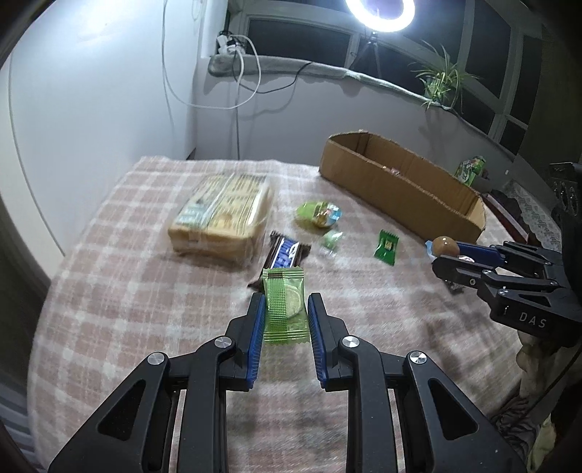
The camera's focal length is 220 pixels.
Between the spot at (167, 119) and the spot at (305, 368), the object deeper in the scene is the spot at (167, 119).
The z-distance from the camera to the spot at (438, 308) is 18.2 cm.
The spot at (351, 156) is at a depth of 27.2 cm.
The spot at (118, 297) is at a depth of 14.6 cm.
